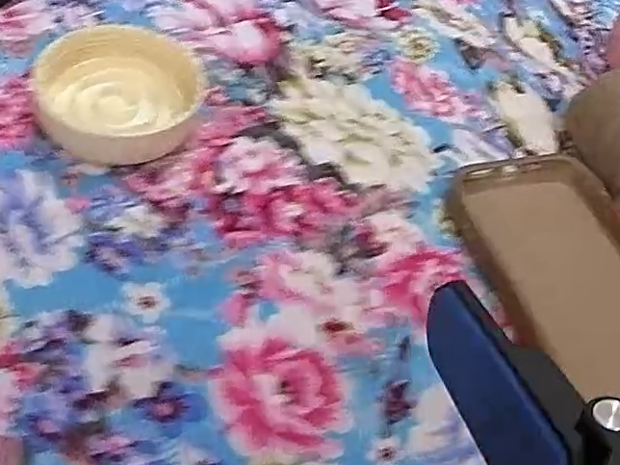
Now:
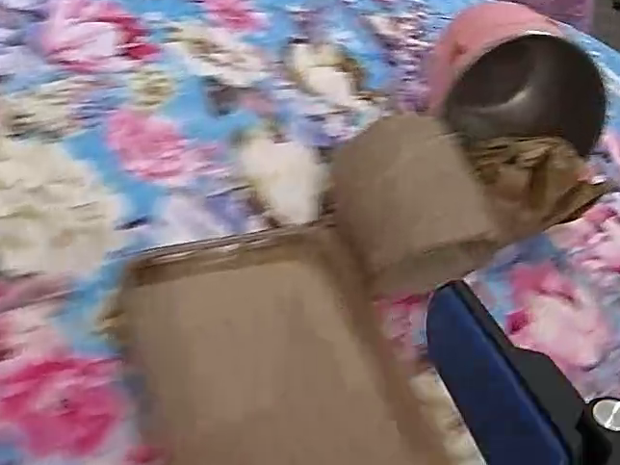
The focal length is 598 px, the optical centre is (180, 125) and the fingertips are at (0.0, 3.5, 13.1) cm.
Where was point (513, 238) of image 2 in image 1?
out of view
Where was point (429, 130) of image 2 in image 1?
out of view
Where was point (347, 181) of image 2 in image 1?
[581, 122]
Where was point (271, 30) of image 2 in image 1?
[485, 4]
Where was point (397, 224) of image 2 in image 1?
out of view
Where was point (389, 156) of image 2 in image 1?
[617, 100]
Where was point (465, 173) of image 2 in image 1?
out of view
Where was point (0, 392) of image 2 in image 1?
[385, 280]
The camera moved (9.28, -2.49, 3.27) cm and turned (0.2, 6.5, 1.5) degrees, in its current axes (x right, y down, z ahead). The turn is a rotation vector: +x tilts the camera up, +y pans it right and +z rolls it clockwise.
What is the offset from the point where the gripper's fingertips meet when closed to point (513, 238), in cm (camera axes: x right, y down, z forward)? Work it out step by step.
Same point in image 1: out of view, so can't triangulate
Depth ≈ 20.1 cm
Right of the camera ≈ 12.8 cm
Down from the camera ≈ 4.4 cm
From the fingertips = (right, down, depth) − fingertips = (12.8, 4.4, 20.1) − (0.0, 3.5, 13.1) = (12.8, 0.9, 7.0) cm
Would the fingertips close on that exact spot? no
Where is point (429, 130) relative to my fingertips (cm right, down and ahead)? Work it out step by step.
Same point in image 1: out of view, so can't triangulate
Depth ≈ 19.8 cm
Right of the camera ≈ 8.8 cm
Down from the camera ≈ 0.2 cm
From the fingertips = (right, down, depth) − fingertips = (8.8, 0.2, 19.8) − (0.0, 3.5, 13.1) = (8.8, -3.3, 6.7) cm
Would the fingertips close on that exact spot? no
